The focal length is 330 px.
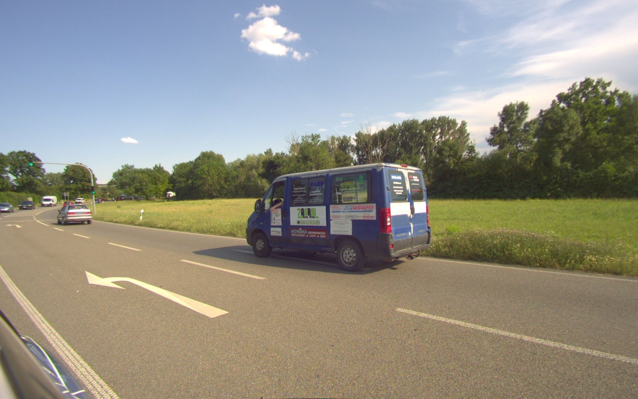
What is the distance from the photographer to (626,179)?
29.7m

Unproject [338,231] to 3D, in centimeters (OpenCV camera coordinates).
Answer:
(50, 66, 673)

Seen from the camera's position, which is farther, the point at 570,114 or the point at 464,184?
the point at 570,114

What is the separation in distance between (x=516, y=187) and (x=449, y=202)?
3668cm

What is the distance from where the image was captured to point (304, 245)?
7.36 metres

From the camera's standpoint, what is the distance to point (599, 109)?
135 feet

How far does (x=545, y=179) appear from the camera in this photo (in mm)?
35315

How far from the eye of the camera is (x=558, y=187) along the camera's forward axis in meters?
33.4

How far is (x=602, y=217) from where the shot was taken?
13.5 meters

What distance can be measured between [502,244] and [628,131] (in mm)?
35954

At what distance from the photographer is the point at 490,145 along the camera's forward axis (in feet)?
146

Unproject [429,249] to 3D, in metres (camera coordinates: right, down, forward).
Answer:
(1.89, 0.82, 5.45)

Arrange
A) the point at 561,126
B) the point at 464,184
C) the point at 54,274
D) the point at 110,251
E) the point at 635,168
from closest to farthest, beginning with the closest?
the point at 464,184 < the point at 54,274 < the point at 110,251 < the point at 635,168 < the point at 561,126

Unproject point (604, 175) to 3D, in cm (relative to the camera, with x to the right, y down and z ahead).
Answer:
(2675, -205, 3051)

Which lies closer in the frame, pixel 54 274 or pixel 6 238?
pixel 54 274

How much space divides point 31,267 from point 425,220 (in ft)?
29.4

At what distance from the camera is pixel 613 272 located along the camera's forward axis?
6.12 m

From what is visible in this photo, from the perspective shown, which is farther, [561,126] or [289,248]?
[561,126]

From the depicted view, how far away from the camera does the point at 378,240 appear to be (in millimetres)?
6150

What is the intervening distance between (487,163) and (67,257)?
129 ft

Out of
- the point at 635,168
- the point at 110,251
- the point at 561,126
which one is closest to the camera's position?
the point at 110,251

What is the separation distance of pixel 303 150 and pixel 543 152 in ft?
158

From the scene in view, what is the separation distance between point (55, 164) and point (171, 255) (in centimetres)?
3388
